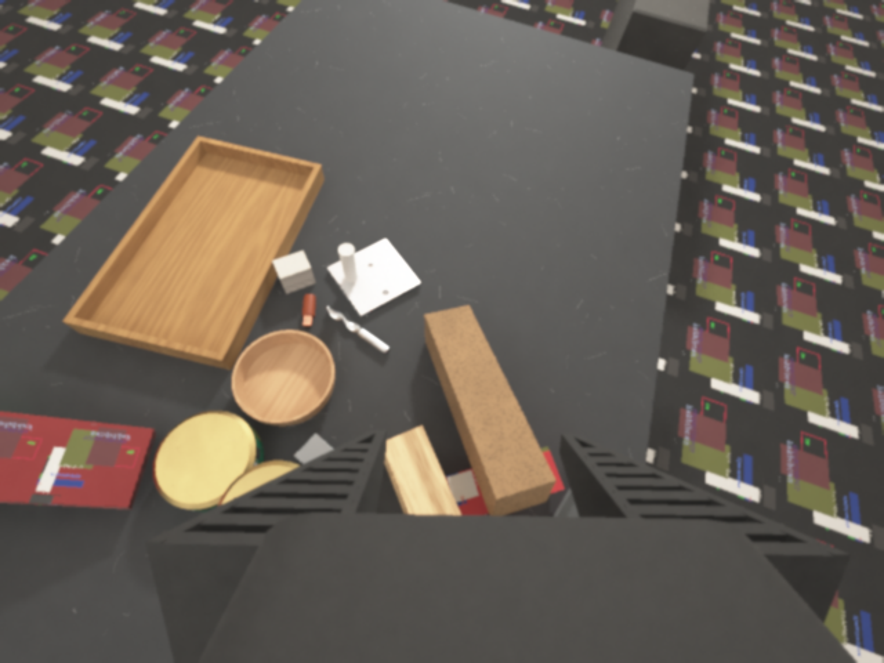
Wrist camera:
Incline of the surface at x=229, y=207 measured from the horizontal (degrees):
0°
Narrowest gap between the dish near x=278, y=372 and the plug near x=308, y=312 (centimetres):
1.8 centimetres
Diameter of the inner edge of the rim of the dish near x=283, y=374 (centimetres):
9.2 centimetres
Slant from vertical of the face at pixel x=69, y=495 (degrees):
69°
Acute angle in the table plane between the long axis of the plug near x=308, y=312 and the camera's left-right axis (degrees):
86°
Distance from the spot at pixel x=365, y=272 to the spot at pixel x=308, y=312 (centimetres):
8.2 centimetres
